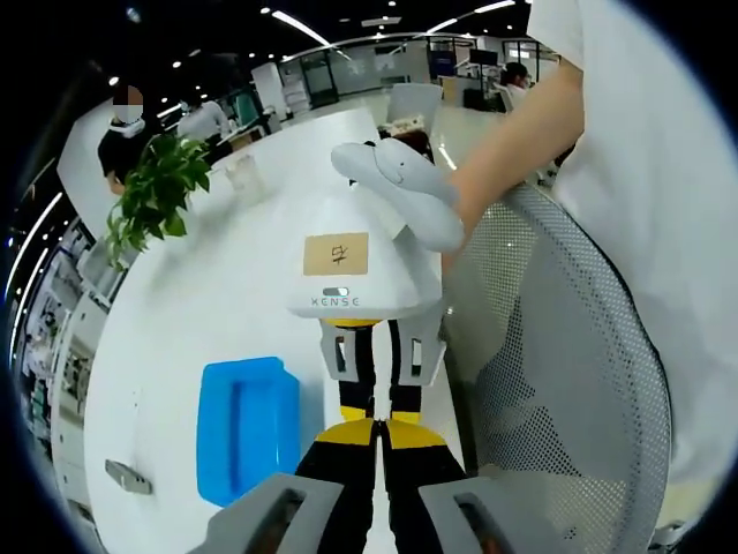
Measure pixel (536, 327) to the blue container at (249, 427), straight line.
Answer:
About 33.0 cm apart.
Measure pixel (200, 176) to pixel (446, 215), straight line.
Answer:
About 66.7 cm apart.
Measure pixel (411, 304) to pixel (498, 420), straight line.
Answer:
About 21.2 cm apart.
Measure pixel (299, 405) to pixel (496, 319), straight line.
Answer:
About 23.6 cm apart.
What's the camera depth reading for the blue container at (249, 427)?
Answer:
Depth: 23.2 cm.
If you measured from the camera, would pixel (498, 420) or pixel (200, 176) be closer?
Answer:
Looks like pixel (498, 420).
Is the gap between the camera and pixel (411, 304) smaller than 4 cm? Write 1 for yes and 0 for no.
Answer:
0
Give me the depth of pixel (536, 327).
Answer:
Roughly 19.2 cm.
